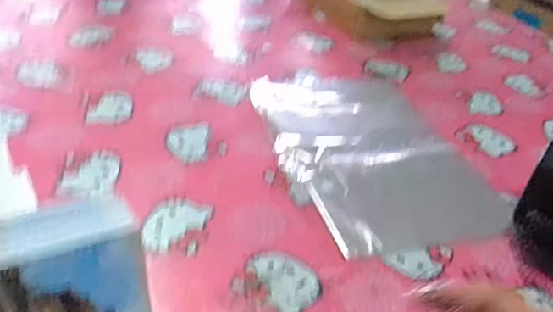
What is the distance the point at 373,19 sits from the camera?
3.406 ft

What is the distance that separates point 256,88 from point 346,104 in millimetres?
149

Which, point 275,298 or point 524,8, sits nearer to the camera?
point 275,298

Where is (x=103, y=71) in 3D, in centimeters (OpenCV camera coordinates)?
(-27.5, -13.4, 84.8)

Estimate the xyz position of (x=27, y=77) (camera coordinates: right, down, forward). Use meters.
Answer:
(-0.378, -0.119, 0.809)

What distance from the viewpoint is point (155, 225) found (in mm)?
580

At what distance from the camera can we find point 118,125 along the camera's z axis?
727 mm

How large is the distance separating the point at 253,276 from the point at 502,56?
76.3 centimetres

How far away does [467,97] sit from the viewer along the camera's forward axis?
92.2 cm

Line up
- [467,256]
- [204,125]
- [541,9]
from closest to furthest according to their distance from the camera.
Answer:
1. [467,256]
2. [204,125]
3. [541,9]

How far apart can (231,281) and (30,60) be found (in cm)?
54.6

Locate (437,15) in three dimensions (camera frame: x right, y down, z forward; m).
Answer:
(0.332, -0.289, 1.095)

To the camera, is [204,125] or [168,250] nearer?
[168,250]

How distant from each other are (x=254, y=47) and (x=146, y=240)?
53.9 cm

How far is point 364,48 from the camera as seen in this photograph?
1.04 m

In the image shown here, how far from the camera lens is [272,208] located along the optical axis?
628 millimetres

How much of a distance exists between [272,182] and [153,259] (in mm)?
187

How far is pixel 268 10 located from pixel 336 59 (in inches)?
9.65

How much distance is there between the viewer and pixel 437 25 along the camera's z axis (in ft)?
3.76

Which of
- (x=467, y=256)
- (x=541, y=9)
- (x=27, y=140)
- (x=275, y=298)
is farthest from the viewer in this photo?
(x=541, y=9)

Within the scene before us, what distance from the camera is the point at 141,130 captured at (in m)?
0.72

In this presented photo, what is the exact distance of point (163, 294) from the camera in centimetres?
51.0

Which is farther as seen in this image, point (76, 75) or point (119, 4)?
point (119, 4)
